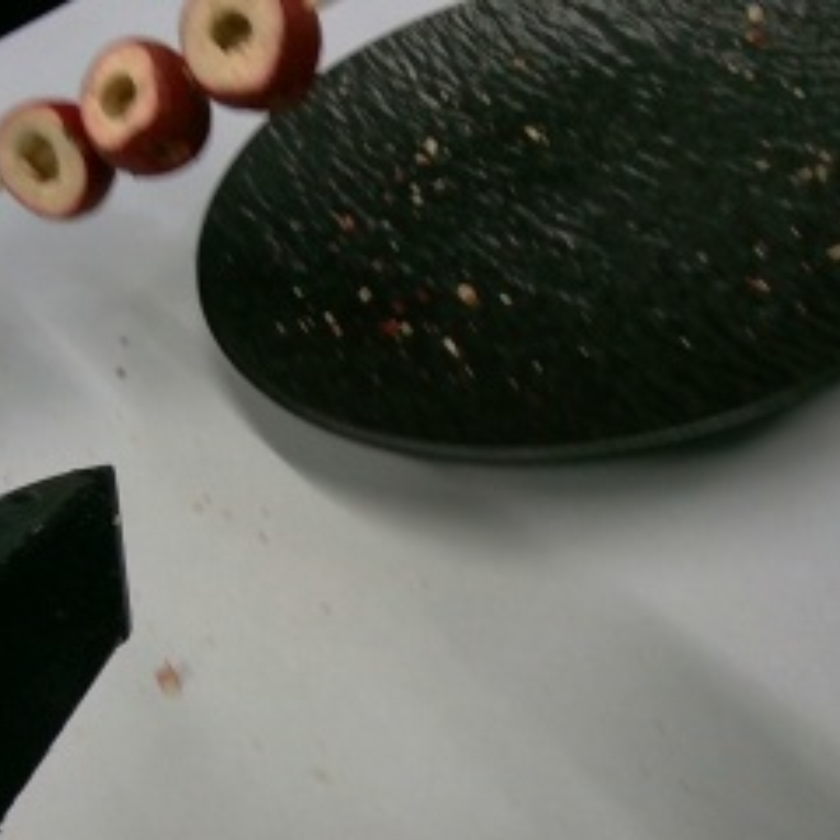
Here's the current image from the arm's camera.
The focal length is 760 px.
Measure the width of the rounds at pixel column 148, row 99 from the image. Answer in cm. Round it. The rounds at pixel column 148, row 99: about 3 centimetres.
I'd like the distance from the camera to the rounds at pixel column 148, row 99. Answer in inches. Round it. It's roughly 7 inches from the lens.
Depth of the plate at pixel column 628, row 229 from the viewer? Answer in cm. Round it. Its depth is about 20 centimetres.
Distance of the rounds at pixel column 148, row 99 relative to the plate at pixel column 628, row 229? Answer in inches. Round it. Somewhere around 5 inches.
